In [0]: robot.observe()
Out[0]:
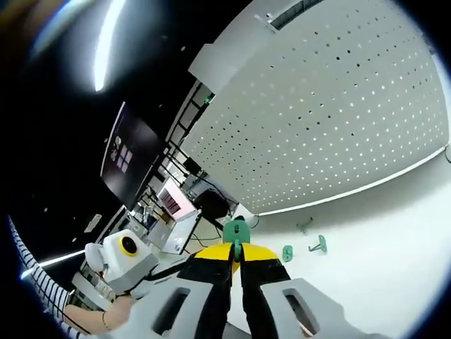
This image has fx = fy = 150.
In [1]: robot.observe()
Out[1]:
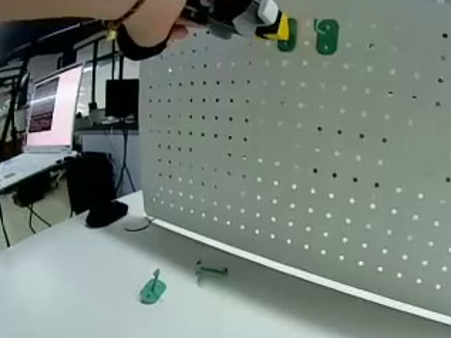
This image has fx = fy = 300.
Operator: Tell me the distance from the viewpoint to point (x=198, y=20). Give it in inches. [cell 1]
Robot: 10.6 inches
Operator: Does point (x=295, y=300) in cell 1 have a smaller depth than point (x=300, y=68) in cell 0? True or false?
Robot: False
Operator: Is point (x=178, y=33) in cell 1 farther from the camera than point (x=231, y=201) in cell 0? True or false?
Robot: False
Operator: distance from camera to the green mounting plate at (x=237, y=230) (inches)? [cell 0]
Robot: 5.2 inches
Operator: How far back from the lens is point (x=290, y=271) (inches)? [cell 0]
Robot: 10.6 inches
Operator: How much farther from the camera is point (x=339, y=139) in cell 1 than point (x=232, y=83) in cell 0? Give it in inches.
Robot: 2.9 inches
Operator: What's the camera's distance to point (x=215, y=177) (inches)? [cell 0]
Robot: 19.4 inches
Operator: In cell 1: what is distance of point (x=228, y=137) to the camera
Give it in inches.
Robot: 16.6 inches
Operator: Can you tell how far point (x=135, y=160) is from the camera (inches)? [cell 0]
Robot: 24.0 inches
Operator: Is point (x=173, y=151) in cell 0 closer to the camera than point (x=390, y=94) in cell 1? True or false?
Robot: False
